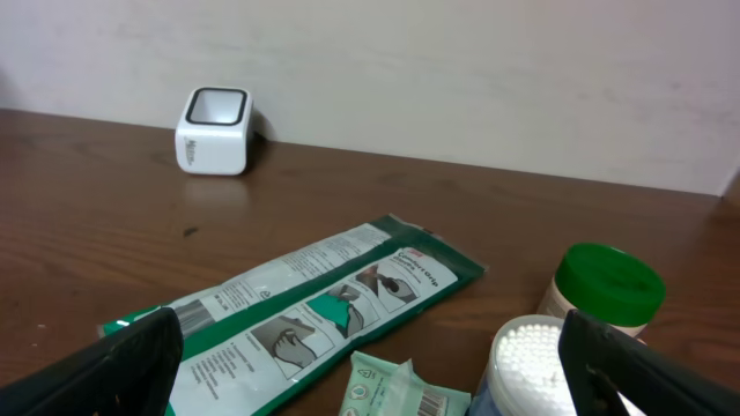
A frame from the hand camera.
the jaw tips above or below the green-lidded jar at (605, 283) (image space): below
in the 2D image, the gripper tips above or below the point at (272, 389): above
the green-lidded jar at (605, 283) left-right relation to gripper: right
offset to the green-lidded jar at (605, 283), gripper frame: right 16.4 cm; down 8.4 cm; forward 14.1 cm
